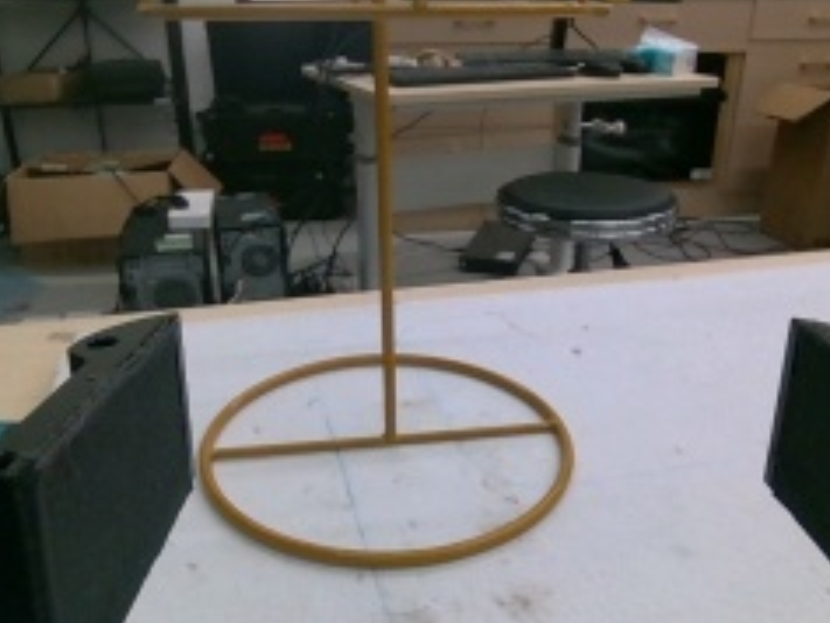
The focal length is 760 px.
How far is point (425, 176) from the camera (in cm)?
221.2
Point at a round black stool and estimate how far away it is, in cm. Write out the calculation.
Position in the image: (579, 208)
Edges: (502, 222), (674, 222)
Size in the image = 674 − 502 = 172 px
Real size ≈ 29.0 cm
Depth = focal length × real size ÷ size in the image = 760 × 29.0 ÷ 172 = 128.1 cm
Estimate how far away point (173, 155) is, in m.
2.734
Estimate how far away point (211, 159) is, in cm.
291.0
